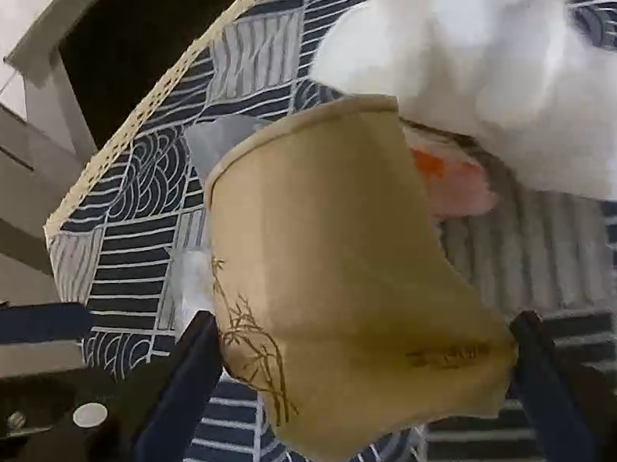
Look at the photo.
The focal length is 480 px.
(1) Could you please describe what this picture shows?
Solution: A gripper holds a crumpled brown paper cup above a dark cloth with white line patterns, with some white crumpled material and a small reddish item behind it.
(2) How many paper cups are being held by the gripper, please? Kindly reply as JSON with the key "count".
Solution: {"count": 1}
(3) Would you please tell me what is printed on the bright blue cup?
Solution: The cup is brown, with dark plant-like lines.
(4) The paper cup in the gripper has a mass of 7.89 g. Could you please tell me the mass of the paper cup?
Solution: 7.89 g
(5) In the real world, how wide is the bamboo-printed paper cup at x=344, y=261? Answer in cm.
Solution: I'd say 5.5cm.
